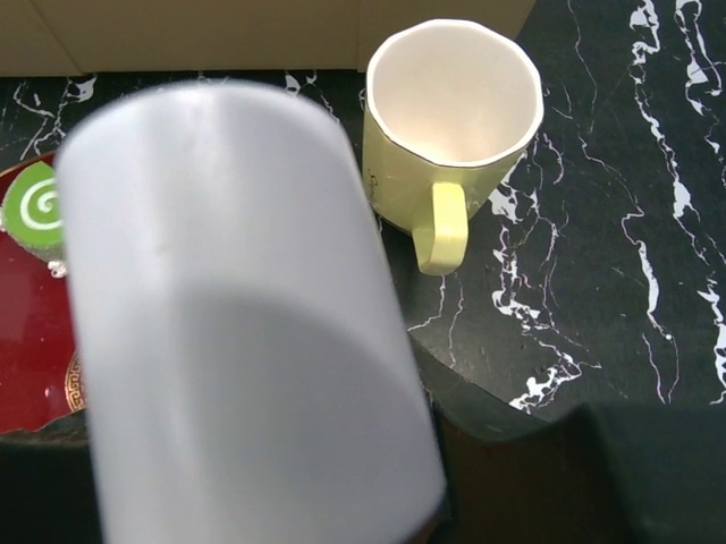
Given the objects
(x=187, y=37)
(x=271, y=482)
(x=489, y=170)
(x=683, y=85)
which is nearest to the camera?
(x=271, y=482)

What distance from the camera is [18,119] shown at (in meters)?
0.342

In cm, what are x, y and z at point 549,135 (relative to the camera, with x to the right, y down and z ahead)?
(13.2, -9.7, 35.8)

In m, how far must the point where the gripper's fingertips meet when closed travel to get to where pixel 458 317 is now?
0.180

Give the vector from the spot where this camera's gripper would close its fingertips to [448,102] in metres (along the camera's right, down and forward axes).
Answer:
(0.061, -0.110, 0.118)

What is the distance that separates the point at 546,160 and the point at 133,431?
0.342 meters

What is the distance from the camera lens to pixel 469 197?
0.808ft

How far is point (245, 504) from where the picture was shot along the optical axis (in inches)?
2.49

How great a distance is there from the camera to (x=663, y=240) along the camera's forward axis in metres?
0.336

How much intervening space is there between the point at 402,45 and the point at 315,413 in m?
0.215

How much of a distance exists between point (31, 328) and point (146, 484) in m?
0.289

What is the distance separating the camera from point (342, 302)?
81 mm

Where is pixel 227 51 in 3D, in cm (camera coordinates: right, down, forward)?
(-9.4, -15.2, 33.4)

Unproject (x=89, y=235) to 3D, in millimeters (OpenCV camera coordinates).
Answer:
(-45, -6, 79)

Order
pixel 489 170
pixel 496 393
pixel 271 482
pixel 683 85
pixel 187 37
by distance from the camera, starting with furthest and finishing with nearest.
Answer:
pixel 683 85 > pixel 187 37 > pixel 496 393 > pixel 489 170 > pixel 271 482

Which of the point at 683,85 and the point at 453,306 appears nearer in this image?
the point at 453,306

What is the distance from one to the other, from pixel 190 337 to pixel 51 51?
34.8 centimetres

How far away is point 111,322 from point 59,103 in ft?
1.168

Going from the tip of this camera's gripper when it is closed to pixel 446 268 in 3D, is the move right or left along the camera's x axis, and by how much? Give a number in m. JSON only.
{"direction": "right", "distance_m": 0.054}

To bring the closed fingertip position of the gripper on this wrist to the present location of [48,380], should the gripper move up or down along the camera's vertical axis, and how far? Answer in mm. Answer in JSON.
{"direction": "down", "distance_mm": 46}

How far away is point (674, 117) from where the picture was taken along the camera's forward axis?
36.8 cm

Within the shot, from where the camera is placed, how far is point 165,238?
7.5 centimetres

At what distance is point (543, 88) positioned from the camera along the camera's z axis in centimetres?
37.1

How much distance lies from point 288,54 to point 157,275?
308 mm

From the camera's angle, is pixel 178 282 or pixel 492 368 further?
pixel 492 368

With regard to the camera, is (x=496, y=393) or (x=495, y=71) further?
(x=496, y=393)

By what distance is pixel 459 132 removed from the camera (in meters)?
0.278
